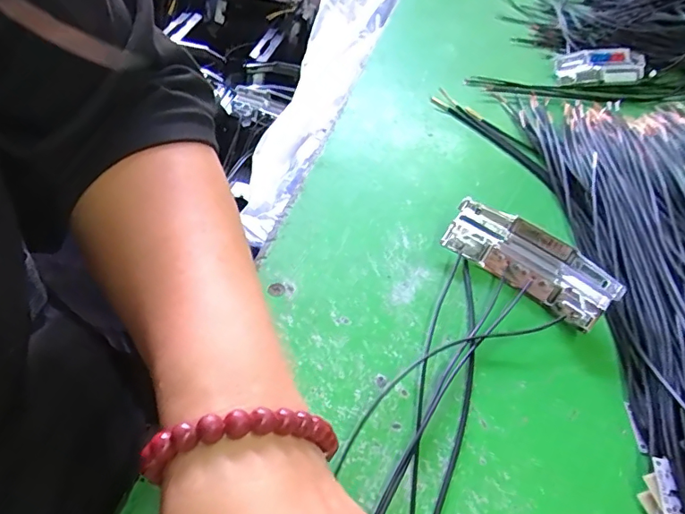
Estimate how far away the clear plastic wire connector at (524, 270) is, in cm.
29.9
